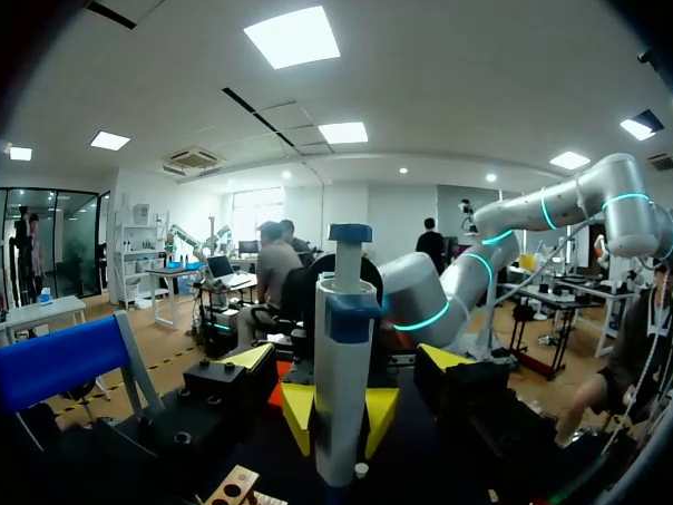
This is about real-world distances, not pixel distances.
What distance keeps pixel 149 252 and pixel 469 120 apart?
555.1cm

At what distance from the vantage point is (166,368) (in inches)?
60.74

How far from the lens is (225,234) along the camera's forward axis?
340.1 centimetres

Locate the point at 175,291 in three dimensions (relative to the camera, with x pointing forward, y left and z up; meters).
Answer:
(4.177, 3.462, -0.801)

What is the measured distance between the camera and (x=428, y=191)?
4.984m

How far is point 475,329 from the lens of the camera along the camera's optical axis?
9.073ft

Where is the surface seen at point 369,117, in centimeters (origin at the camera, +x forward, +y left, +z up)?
(252.5, -38.5, 164.4)

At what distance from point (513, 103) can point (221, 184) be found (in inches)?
224.56

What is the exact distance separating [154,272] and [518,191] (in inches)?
285.04

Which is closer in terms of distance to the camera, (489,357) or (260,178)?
(489,357)

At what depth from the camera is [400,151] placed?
3.521m

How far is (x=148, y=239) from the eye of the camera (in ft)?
11.768

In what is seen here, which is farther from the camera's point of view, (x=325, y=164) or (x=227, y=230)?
(x=325, y=164)

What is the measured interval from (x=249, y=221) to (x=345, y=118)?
3.982 meters

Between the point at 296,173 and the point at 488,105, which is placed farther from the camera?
the point at 296,173

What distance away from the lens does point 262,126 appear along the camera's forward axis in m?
2.675

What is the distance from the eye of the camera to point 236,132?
107.35 inches

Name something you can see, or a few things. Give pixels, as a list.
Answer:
- pipette [343, 371]
